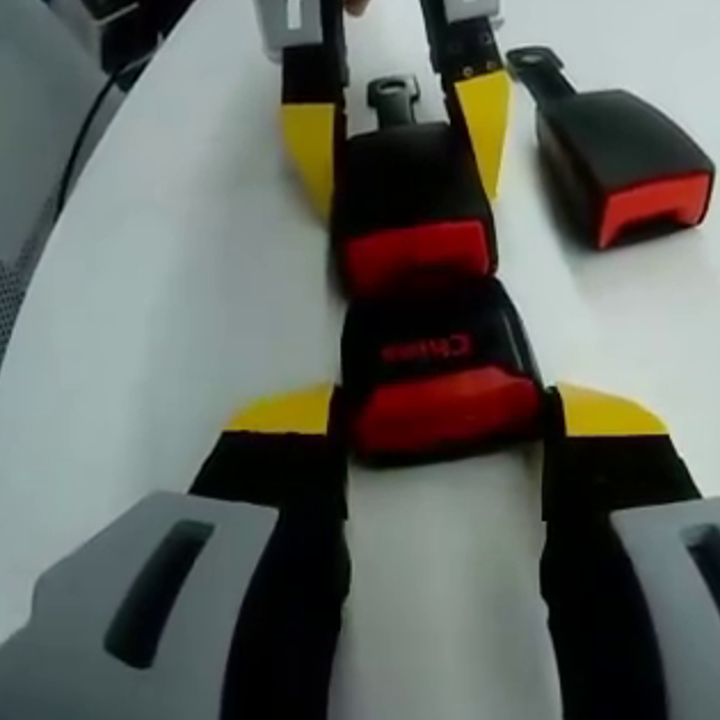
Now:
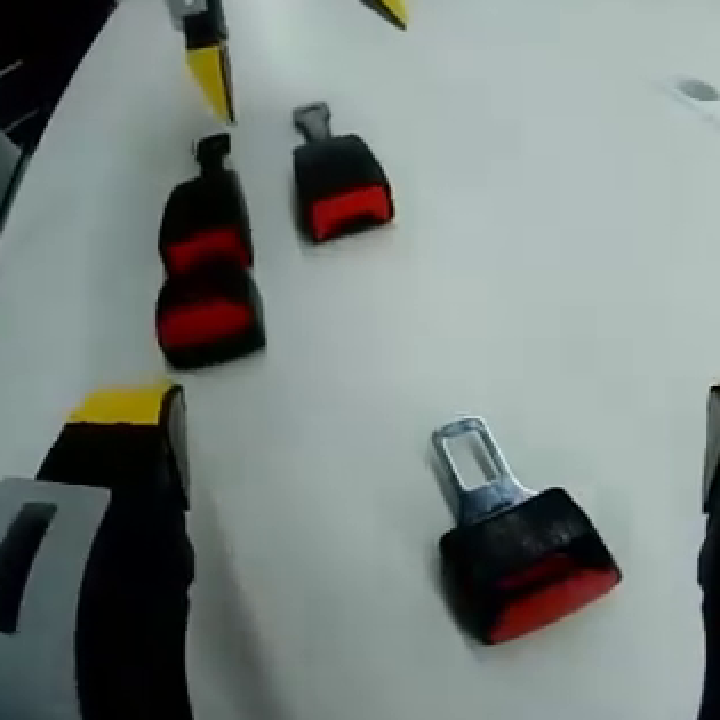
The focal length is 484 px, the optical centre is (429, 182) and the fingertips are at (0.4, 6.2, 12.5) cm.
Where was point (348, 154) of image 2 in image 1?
[639, 119]
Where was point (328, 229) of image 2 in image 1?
[614, 231]
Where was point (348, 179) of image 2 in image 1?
[657, 160]
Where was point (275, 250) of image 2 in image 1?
[524, 255]
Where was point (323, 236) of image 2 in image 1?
[607, 240]
